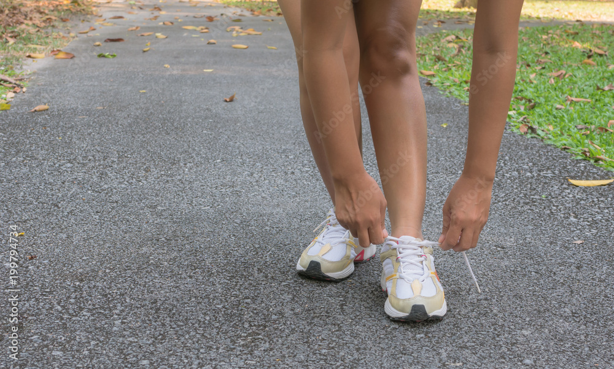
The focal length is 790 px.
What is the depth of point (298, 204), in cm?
166.9
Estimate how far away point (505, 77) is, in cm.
115.6
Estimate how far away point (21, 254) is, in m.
1.39
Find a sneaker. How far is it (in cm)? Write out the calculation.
Position in the image: (411, 280)
Edge pixels: (400, 238), (422, 320)
Span in pixels = √((422 - 400)² + (320 - 238)²) = 85 px
Physical span ≈ 13.5 cm
Distance from the camera = focal length · physical span / span in pixels = 790 · 13.5 / 85 = 125.5 cm
